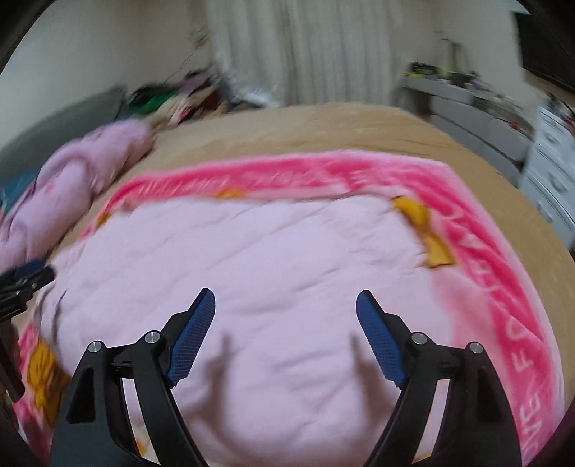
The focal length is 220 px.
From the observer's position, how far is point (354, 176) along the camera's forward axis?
1.421ft

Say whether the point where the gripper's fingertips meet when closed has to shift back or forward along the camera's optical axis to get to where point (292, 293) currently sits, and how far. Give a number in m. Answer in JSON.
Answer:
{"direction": "forward", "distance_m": 0.037}

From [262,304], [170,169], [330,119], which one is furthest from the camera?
[330,119]

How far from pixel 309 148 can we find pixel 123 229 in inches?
20.84

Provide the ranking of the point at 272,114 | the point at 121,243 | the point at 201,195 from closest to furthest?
1. the point at 121,243
2. the point at 201,195
3. the point at 272,114

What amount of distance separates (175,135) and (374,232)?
54.70 inches

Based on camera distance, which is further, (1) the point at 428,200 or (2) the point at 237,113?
(2) the point at 237,113

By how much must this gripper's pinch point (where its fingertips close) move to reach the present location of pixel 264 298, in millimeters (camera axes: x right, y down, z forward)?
(-18, 11, 34)

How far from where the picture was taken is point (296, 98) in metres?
2.051

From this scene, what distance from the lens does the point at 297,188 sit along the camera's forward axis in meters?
0.433

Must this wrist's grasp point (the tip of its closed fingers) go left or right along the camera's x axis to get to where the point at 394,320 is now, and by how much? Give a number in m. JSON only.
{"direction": "right", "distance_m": 0.045}

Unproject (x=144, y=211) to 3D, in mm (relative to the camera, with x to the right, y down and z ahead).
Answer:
(-211, -36, 280)

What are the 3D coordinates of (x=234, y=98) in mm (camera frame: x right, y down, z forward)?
(-567, -1508, 2029)

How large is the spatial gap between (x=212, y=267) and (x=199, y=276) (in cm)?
1.4

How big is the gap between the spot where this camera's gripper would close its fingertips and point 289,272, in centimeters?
5.1

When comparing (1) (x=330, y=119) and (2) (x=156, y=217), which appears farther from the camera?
(1) (x=330, y=119)

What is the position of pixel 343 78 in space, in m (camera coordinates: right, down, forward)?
(0.623, -1.710, 1.888)

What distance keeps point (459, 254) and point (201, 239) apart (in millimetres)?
342

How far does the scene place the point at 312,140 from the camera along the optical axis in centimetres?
66.6

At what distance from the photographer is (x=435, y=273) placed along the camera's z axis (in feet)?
0.776

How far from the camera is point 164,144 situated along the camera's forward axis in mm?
1028

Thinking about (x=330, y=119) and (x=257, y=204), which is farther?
(x=330, y=119)

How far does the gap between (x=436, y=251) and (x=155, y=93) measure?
6.541 feet

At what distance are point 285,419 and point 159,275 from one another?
0.545 feet

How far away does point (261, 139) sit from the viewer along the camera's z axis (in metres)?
0.743

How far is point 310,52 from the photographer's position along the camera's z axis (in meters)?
1.701

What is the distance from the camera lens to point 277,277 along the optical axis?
17.6cm
